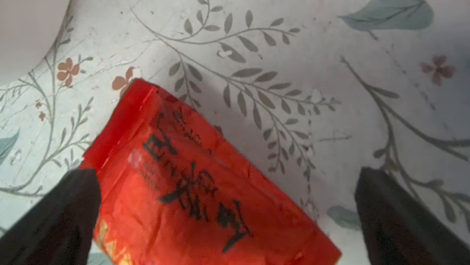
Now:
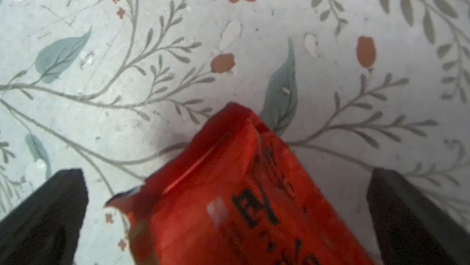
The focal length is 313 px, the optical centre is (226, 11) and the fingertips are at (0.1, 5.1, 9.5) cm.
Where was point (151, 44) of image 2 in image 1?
[64, 141]
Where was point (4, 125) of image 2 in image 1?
out of view
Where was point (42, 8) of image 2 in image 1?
out of view
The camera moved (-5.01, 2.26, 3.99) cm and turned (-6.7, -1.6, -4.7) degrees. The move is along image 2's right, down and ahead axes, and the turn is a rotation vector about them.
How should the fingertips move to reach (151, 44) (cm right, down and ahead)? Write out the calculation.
Same point in image 1: (64, 141)
Lens distortion: small
Corrected for the turn = (64, 141) rotated by (6.7, 1.6, 4.7) degrees = (73, 86)
Parallax in x = 73 - 151 = -78 px
Pixels from centre = 73 - 226 = -153 px
Depth = (focal length · move right - pixels from centre · move ahead) / parallax = (313 · (-5.01) - (-153) · 3.99) / (-78) = (-1568.13 - (-610.47)) / (-78) = -957.66 / (-78) = 12.3 cm
Right of the camera = (x - centre x) · depth / focal length = (151 - 226) · 12.3 / 313 = -2.9 cm
Down from the camera = (y - centre y) · depth / focal length = (44 - 11) · 12.3 / 313 = 1.3 cm
From the fingertips = (right, down, depth) - fingertips = (-2.9, 1.3, 12.3) - (0.1, 5.1, 9.5) = (-3.0, -3.8, 2.8) cm
Would the fingertips close on that exact spot? no
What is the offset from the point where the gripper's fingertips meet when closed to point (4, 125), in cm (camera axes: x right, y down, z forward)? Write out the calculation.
Same point in image 1: out of view, so can't triangulate
Estimated depth ≈ 14.1 cm
Right of the camera ≈ -10.0 cm
Down from the camera ≈ 4.8 cm
From the fingertips = (right, down, depth) - fingertips = (-10.0, 4.8, 14.1) - (0.1, 5.1, 9.5) = (-10.1, -0.3, 4.6) cm
Would the fingertips close on that exact spot? no
